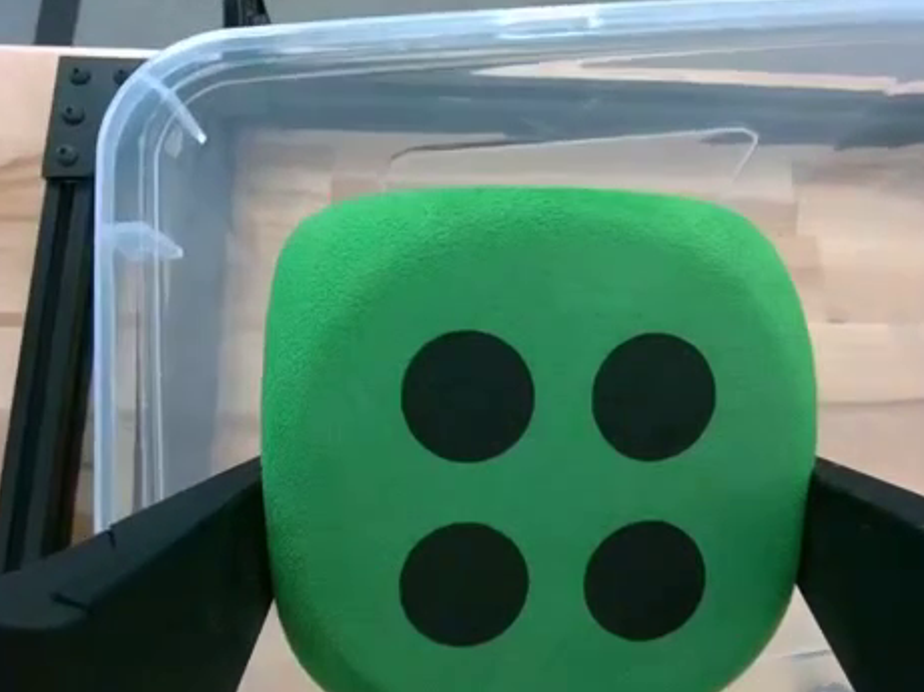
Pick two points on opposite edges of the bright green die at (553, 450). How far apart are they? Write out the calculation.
True size: about 7.3 cm
Endpoints: (263, 450), (814, 450)
Apparent size = 814 - 263 = 551 px
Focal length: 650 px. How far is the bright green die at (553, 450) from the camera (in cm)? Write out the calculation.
Distance = focal length * true size / apparent size = 650 * 7.3 / 551 = 8.6 cm
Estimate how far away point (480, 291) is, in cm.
8.0
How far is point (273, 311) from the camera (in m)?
0.083
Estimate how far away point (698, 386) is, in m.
0.083
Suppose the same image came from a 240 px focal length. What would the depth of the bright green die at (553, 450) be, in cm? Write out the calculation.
Distance = focal length * true size / apparent size = 240 * 7.3 / 551 = 3.2 cm
